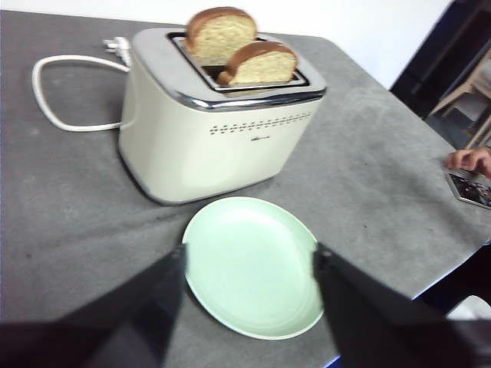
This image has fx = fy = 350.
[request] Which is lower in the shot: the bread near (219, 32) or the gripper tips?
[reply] The gripper tips are lower in the shot.
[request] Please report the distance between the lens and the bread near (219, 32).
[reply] About 42.6 cm.
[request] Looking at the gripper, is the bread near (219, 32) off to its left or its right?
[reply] Left, that's it.
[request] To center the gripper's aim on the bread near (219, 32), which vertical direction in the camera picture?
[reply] Up.
